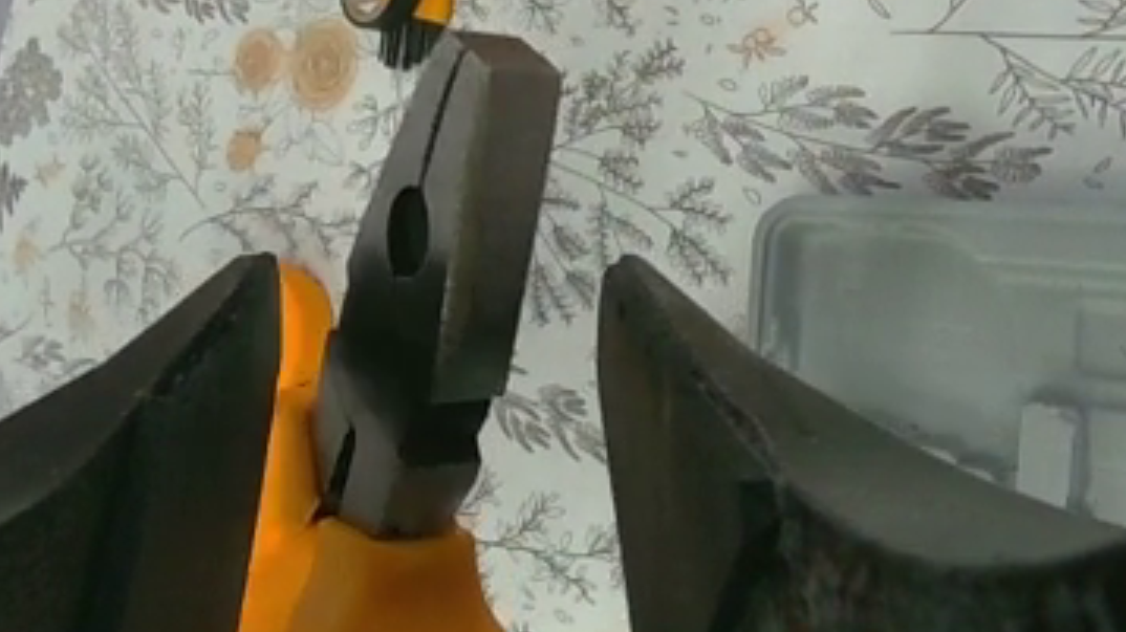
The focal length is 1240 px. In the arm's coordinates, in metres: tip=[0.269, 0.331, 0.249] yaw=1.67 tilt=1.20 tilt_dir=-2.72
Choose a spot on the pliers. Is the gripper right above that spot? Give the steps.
Pliers: pixel (448, 231)
Going straight down, the gripper lands at: (436, 287)
Offset right in the picture: about 0.020 m
Offset up in the picture: about 0.003 m
Picture right, in the arm's axes = (cos(yaw), sin(yaw)) = (cos(1.67), sin(1.67)) = (-0.099, 0.995)
Picture up, in the arm's axes = (-sin(yaw), cos(yaw)) = (-0.995, -0.099)
Move = offset right * picture right + offset up * picture up = 0.020 * (-0.099, 0.995) + 0.003 * (-0.995, -0.099) = (-0.005, 0.020) m
Goal = tip + move = (0.269, 0.331) + (-0.005, 0.020) = (0.264, 0.351) m
Distance to move = sqrt((-0.005)^2 + 0.020^2) = 0.021 m
Lined up (within 0.02 m)? 0.021 >= 0.02, so no
